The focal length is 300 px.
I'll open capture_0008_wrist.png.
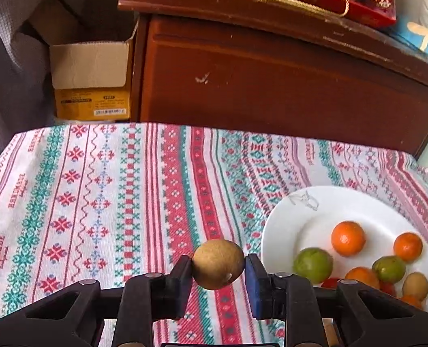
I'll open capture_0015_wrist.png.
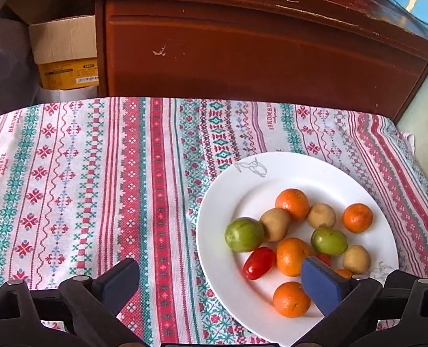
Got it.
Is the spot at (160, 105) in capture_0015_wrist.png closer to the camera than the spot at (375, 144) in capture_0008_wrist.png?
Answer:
yes
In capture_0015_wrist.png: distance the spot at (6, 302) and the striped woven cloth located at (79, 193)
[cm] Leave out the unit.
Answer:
20.9
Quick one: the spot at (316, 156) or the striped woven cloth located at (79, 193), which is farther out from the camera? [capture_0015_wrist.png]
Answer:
spot at (316, 156)
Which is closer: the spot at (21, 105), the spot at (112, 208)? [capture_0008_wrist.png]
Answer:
spot at (112, 208)
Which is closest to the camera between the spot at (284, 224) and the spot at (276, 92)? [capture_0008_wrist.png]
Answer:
spot at (284, 224)
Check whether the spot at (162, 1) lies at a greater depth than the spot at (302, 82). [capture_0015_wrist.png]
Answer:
no
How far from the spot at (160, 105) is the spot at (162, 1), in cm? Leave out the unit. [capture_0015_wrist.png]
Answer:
11.9
